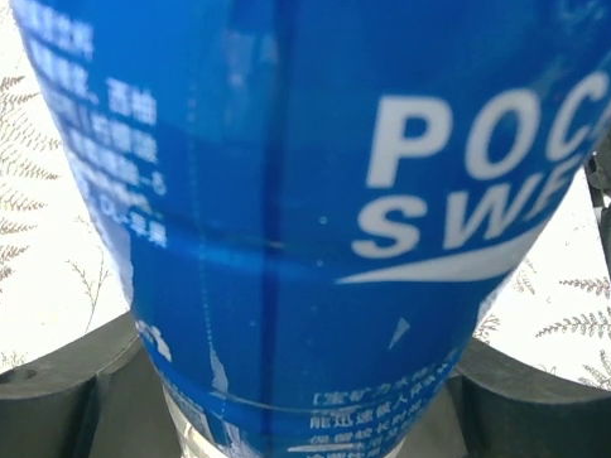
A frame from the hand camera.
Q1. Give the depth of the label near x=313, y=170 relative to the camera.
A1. 4.4 cm

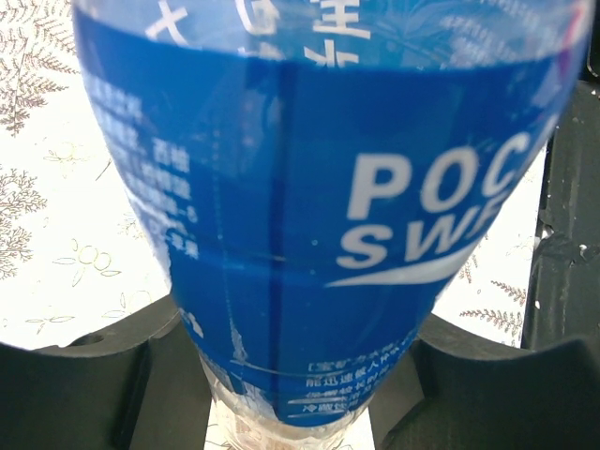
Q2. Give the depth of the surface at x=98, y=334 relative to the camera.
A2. 7.7 cm

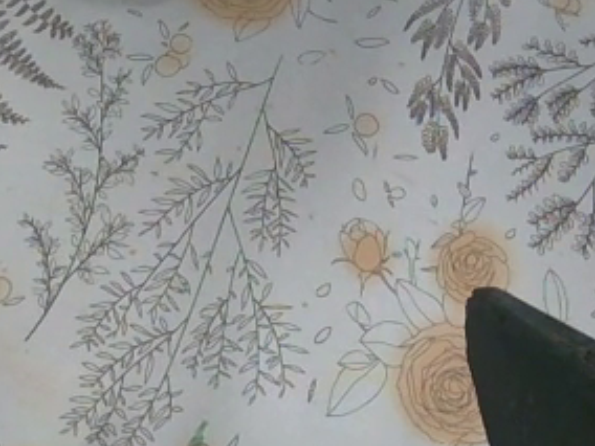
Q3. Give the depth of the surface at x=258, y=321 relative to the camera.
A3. 28.1 cm

